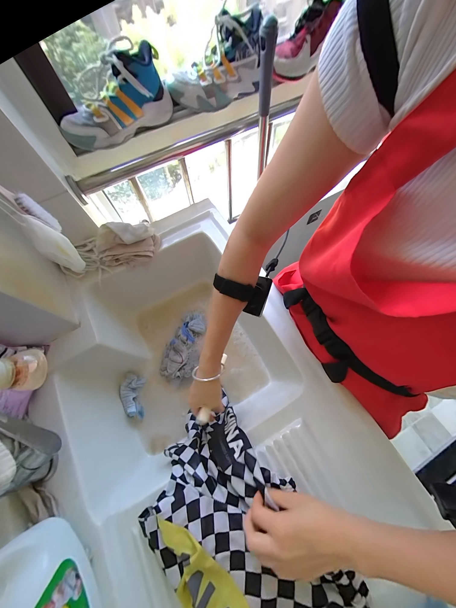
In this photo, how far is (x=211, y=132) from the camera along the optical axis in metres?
0.522

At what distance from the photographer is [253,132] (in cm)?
57.4

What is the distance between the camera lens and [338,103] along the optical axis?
0.559ft

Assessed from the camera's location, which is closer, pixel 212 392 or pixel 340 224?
pixel 340 224

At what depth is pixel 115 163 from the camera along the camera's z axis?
1.636ft

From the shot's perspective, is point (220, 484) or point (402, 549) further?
point (220, 484)

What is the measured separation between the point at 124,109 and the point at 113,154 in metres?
0.086

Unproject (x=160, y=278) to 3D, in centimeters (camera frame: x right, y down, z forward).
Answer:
(-18.4, -7.0, 58.8)

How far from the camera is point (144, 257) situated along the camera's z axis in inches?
20.36

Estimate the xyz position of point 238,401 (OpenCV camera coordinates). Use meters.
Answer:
(0.028, 0.253, 0.556)

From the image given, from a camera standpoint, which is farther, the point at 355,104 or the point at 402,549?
the point at 402,549

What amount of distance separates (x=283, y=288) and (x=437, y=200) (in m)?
0.285

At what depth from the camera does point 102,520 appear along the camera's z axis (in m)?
0.354

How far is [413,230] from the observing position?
0.577ft

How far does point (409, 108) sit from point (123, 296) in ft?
1.964

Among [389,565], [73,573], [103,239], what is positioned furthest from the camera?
[103,239]

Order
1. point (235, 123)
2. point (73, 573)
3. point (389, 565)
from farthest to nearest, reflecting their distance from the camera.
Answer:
point (235, 123) > point (73, 573) > point (389, 565)

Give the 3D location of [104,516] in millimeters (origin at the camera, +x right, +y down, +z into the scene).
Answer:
(-207, 355, 359)

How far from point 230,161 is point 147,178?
24.3 cm

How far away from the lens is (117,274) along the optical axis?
0.529 metres

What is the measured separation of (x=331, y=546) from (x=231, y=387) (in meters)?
0.346

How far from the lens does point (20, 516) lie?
13.32 inches

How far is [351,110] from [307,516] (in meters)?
0.426
